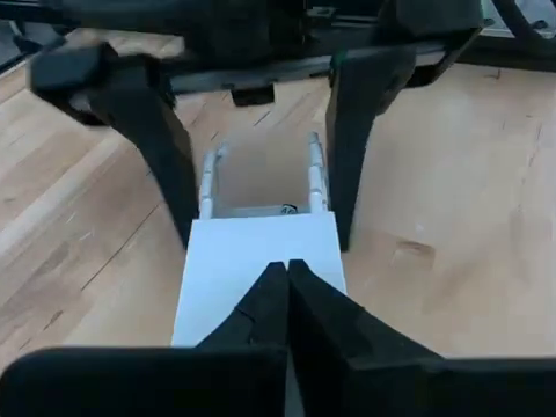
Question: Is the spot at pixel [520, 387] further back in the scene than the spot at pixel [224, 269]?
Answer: no

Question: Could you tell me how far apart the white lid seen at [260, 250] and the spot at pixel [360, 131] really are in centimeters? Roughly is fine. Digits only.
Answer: 6

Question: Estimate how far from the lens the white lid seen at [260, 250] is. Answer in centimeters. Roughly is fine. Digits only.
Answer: 11

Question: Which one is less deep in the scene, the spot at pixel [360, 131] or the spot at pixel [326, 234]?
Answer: spot at pixel [326, 234]

